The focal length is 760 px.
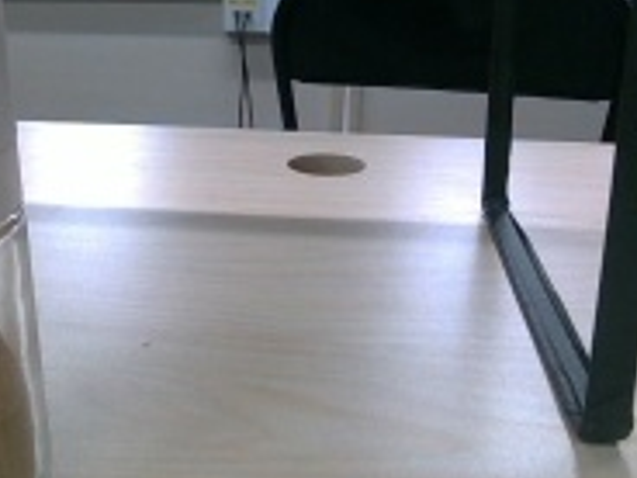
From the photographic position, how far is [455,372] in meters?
0.259

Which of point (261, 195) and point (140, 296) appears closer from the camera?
point (140, 296)

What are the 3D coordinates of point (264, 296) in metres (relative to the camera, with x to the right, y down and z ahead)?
(-0.022, 0.023, 0.306)

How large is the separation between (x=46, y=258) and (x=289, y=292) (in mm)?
114

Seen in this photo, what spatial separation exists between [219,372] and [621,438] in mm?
123

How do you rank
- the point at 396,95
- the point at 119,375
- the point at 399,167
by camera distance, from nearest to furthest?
the point at 119,375 → the point at 399,167 → the point at 396,95

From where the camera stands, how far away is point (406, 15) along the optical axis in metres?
0.884

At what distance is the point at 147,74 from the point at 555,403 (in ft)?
4.798

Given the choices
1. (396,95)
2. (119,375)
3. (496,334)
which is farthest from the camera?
(396,95)

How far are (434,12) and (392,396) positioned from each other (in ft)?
2.343

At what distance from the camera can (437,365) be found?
0.263m

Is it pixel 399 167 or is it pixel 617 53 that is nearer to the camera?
pixel 399 167

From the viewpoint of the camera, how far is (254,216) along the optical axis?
0.392 metres

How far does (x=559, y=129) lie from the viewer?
150.1 cm

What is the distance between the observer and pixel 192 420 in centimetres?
22.9

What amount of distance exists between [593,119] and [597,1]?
69.0 cm

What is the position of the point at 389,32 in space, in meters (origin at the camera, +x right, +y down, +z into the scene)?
(0.085, -0.252, 0.908)

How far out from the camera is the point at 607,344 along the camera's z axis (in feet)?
0.699

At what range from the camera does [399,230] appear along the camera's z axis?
377mm

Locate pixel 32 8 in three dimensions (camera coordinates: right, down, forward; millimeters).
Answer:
(-614, -495, 1540)

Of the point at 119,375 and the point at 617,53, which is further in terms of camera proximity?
the point at 617,53

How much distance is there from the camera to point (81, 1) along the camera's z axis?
5.022 feet

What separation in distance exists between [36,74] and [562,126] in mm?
1111
